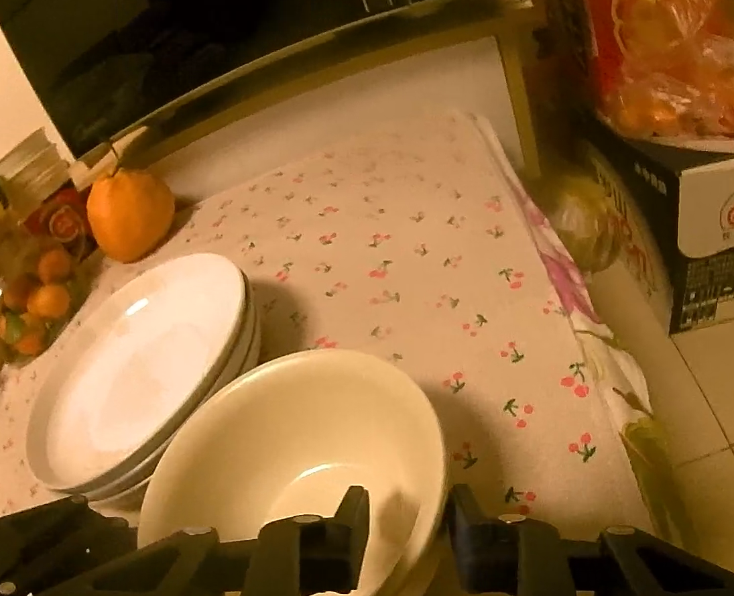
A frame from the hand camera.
1. Tell me the distance from the camera to the spot at pixel x=582, y=462. Reply in plain English.
The spot at pixel x=582, y=462 sits about 16.9 cm away.
2. dist the spot at pixel x=724, y=23 to the spot at pixel x=681, y=387? Reply in plain English.
~42.5 cm
3. Tell me the distance from the viewpoint to the spot at pixel x=281, y=342. Reply in plain English.
It's about 28.9 cm away.
